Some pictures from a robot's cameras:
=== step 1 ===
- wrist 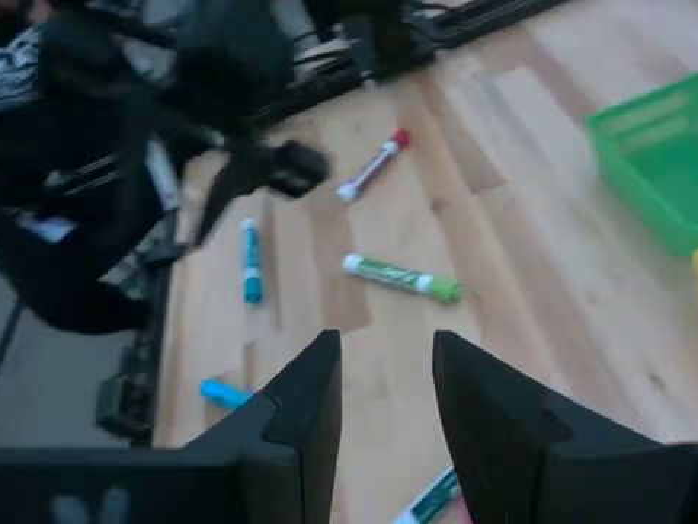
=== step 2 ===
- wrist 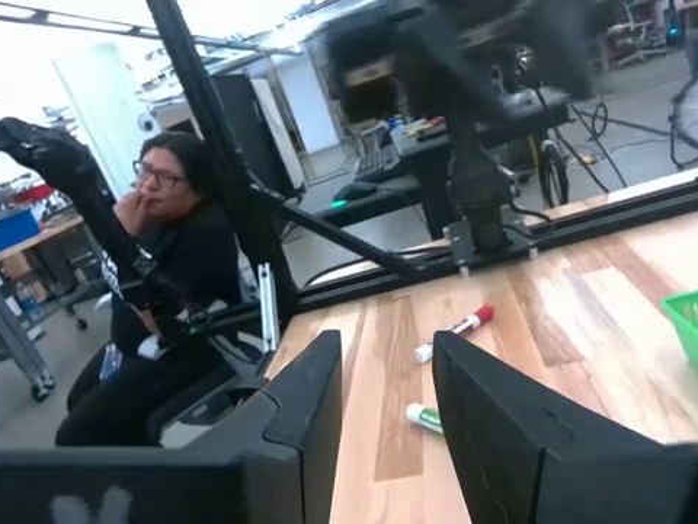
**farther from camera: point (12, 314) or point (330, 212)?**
It's point (12, 314).

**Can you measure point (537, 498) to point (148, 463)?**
The distance is about 5.0 cm.

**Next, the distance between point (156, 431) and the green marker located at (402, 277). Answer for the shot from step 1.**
Looks like 27.6 cm.

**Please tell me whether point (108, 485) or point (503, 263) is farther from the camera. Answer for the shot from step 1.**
Point (503, 263) sits farther back.

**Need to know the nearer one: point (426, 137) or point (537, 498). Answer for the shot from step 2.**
That's point (537, 498).

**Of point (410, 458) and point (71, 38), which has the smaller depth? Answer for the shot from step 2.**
Point (410, 458).

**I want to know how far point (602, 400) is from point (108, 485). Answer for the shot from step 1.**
It comes to 36.8 cm.

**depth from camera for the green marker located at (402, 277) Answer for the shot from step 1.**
Close to 43.8 cm.

